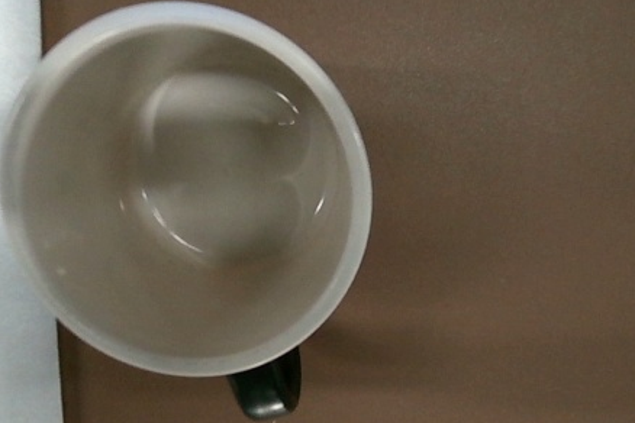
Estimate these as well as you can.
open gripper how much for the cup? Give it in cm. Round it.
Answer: Roughly 11 cm
